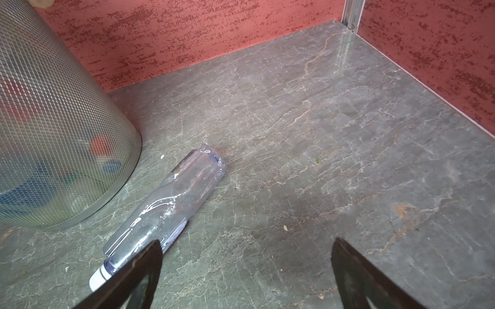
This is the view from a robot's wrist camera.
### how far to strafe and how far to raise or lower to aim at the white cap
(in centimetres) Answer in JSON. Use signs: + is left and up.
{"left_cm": 14.5, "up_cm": -9.9}

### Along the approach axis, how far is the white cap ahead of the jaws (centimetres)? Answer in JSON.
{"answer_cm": 4.3}

